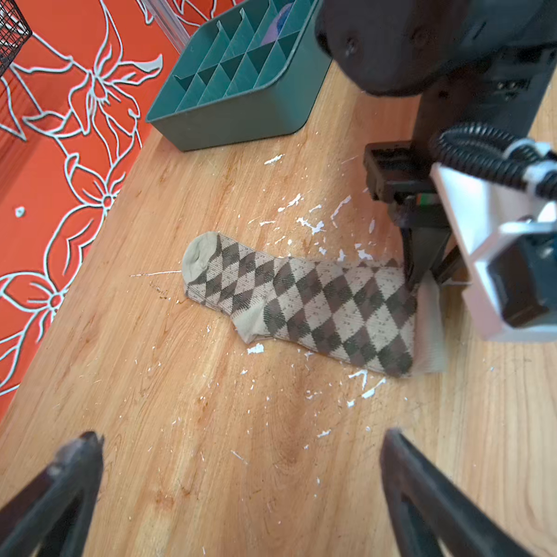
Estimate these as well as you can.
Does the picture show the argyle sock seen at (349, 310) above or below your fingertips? Above.
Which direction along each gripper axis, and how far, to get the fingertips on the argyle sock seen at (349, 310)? 10.2 cm to the right, 6.8 cm down, 17.1 cm forward.
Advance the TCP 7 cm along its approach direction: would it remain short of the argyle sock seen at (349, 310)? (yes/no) Yes.
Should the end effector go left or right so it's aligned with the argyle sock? Right.
